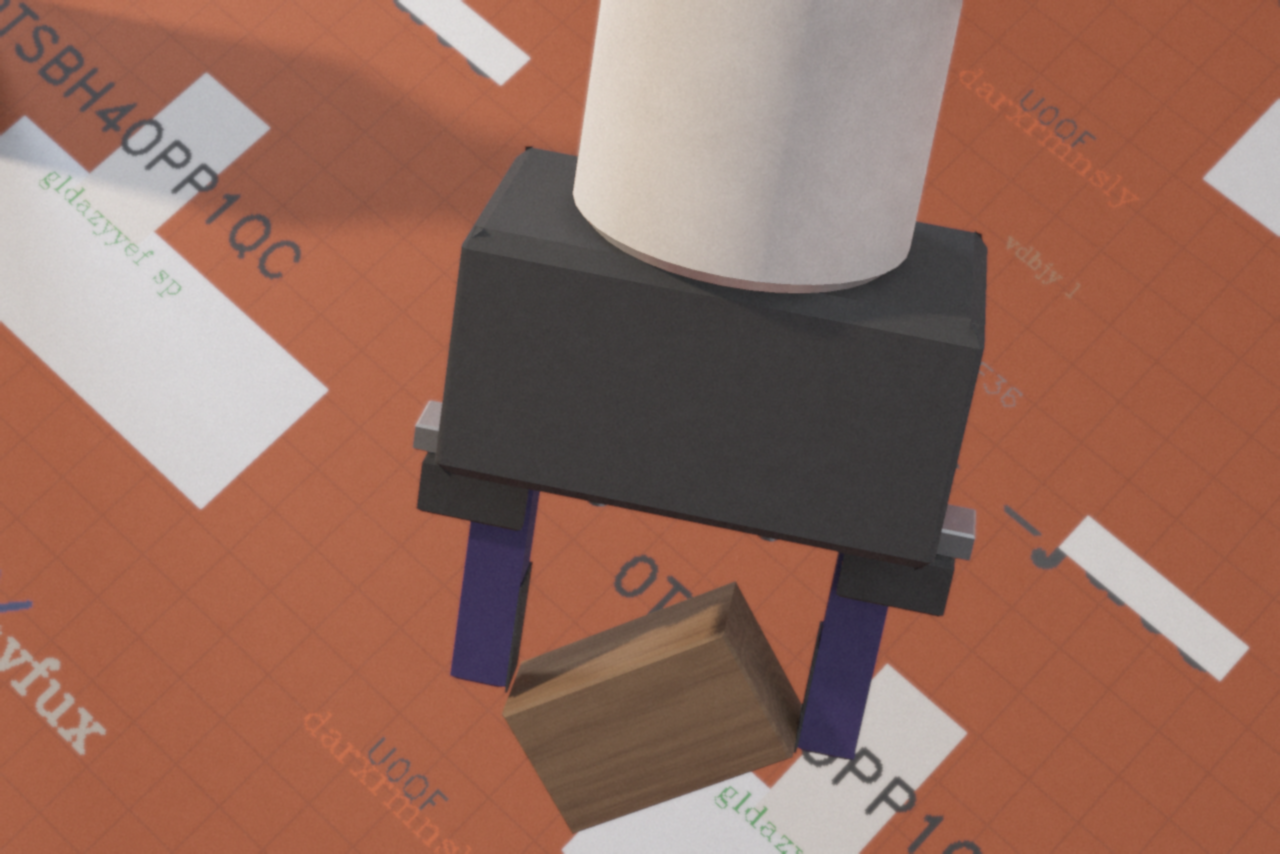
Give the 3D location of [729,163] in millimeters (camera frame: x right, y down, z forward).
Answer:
(16, -46, 406)

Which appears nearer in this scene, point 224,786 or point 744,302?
point 744,302

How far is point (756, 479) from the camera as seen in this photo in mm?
437

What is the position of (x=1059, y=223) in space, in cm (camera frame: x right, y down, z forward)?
(14.0, -6.8, 77.0)

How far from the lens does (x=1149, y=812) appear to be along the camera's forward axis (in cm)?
69.4

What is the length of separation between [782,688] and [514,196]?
12.4 centimetres

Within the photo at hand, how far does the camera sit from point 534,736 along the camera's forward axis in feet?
1.600

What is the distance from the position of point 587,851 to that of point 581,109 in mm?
255

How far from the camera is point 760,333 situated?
1.392 feet

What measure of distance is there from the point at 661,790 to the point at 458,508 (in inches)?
2.97

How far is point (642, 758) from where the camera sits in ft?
1.594

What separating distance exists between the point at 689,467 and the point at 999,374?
0.330m

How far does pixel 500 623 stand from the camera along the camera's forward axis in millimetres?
484

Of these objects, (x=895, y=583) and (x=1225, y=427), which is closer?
(x=895, y=583)

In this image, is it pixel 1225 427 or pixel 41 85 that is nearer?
pixel 1225 427

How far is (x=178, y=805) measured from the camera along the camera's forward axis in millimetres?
699

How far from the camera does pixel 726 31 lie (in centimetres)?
39.7
